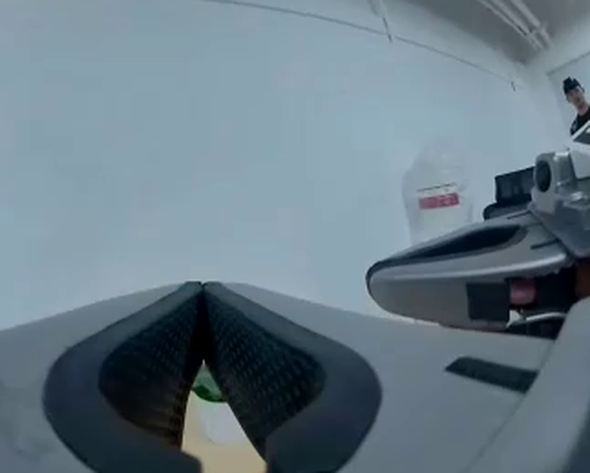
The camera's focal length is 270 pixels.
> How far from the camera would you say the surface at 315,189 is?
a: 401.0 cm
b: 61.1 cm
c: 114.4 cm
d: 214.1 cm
c
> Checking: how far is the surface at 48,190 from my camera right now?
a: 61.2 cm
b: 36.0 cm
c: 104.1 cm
a
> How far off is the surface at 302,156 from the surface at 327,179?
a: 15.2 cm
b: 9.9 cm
a
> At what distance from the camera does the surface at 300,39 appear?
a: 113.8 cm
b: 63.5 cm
a
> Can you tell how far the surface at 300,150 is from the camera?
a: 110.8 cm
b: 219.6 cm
a
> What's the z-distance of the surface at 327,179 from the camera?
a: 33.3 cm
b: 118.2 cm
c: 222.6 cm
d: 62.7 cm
b
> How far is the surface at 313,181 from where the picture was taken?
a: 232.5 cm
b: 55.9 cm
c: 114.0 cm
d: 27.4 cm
c
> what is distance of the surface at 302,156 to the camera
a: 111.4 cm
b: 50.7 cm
a
